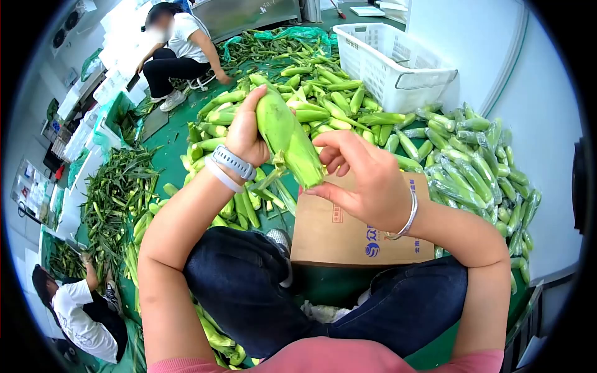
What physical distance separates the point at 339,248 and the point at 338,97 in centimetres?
77.3

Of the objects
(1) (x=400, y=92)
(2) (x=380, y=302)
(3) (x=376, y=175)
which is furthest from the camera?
(1) (x=400, y=92)

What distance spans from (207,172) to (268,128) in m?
0.092

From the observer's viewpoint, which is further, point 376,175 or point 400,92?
point 400,92

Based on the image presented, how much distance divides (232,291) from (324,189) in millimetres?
217

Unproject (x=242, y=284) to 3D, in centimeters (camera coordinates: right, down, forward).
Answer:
(-8.7, 15.9, 27.2)

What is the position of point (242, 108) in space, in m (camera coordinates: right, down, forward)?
(-0.069, -0.102, 0.227)

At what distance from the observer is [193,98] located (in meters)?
1.324

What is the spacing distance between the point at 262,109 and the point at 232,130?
47 millimetres

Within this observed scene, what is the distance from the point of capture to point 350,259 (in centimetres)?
47.8

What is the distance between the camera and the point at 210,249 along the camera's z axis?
253 millimetres

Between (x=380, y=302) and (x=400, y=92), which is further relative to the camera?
(x=400, y=92)

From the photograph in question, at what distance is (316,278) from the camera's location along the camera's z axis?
2.080ft

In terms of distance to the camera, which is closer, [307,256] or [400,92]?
[307,256]

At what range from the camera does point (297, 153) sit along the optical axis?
190mm

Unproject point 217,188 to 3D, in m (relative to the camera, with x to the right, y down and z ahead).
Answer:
(-0.095, 0.002, 0.220)

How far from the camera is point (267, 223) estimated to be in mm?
756

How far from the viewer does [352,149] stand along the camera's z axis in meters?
0.152

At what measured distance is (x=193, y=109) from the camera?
124.4 cm

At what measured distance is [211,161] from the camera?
0.222 m

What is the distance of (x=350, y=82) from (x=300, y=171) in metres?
1.008

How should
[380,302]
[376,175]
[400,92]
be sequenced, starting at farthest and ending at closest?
[400,92] → [380,302] → [376,175]

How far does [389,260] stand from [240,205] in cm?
58.7
